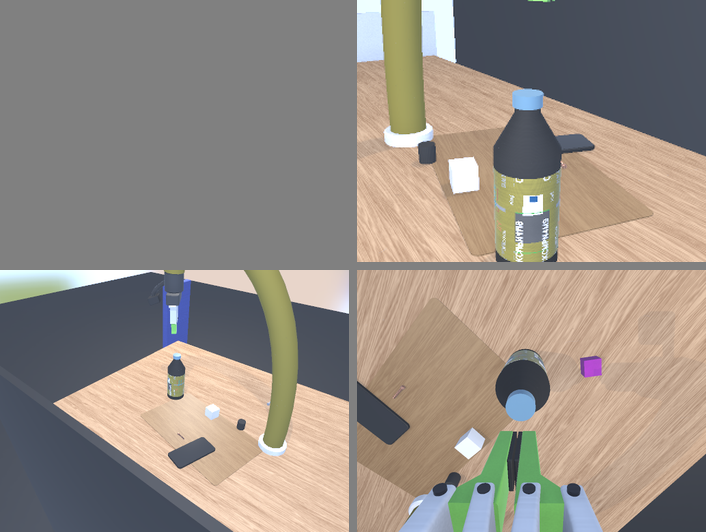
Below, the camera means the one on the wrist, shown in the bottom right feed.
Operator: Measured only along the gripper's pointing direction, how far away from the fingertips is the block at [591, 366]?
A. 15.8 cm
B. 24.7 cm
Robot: B
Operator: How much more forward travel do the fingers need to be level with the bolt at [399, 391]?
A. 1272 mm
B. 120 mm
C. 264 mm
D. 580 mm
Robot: C
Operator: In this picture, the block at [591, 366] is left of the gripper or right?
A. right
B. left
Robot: A
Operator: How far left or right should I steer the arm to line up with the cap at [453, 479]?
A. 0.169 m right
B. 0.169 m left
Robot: B
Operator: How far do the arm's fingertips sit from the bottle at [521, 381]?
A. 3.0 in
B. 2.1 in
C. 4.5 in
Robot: C
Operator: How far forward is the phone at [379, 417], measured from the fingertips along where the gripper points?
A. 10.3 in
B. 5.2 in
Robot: A
